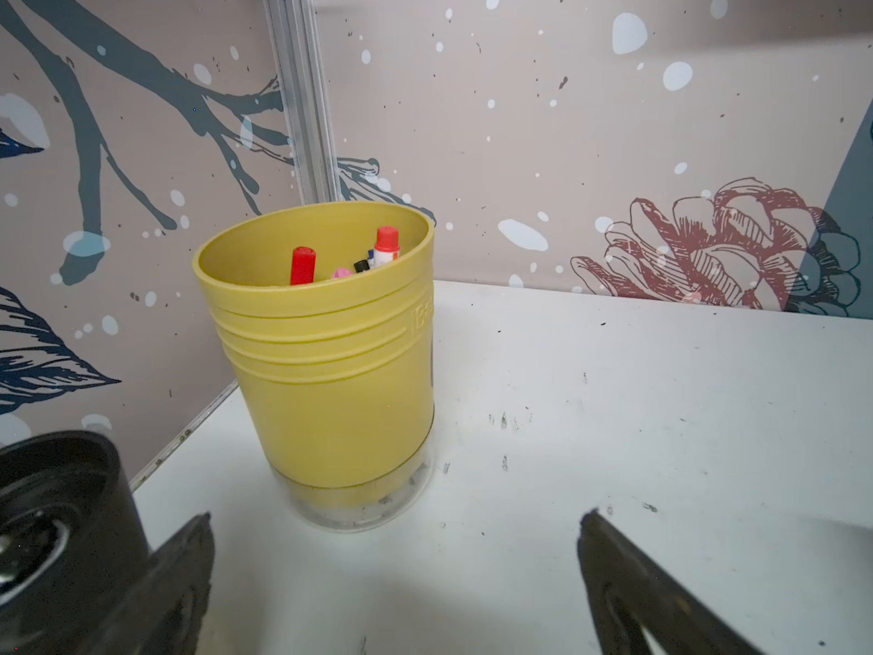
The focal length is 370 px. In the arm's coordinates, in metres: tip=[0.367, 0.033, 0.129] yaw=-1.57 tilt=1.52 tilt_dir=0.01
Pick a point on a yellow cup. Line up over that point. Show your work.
Yellow cup: pixel (327, 346)
Spot straight below the gripper: below the image
Error right in the image ≈ -0.024 m
Error up in the image ≈ 0.067 m
Image right, in the arm's axes = (cos(yaw), sin(yaw)) = (cos(-1.57), sin(-1.57)) = (0.001, -1.000)
Image up, in the arm's axes = (-sin(yaw), cos(yaw)) = (1.000, 0.001)
Move = error right × image right + error up × image up = -0.024 × (0.001, -1.000) + 0.067 × (1.000, 0.001) = (0.067, 0.024) m
Goal = tip + move = (0.367, 0.033) + (0.067, 0.024) = (0.434, 0.057) m
Distance to move = √(0.067² + 0.024²) = 0.071 m
Lined up to begin with (within 0.02 m)? 0.071 ≥ 0.02, so no
